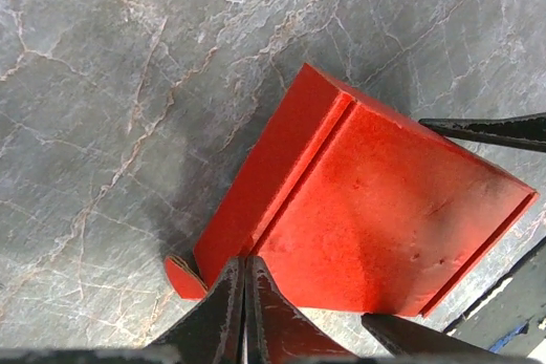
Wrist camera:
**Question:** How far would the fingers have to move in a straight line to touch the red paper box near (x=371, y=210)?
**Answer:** About 4.9 cm

